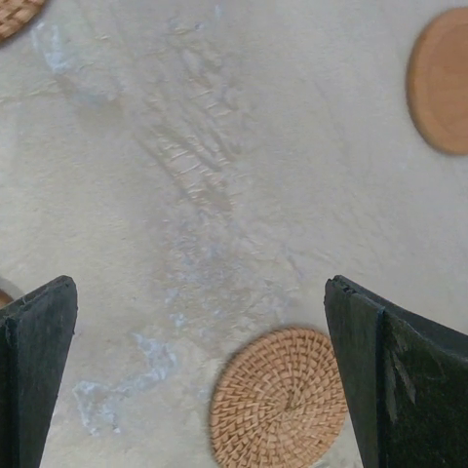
The left/right displacement of the woven coaster at pixel (278, 404) relative to the tool tip is 5 centimeters to the right.
The wooden coaster at pixel (462, 67) lies to the gripper's right.
Depth-wise, along the approach, the wooden coaster at pixel (462, 67) lies in front of the fingers by 17 centimeters.
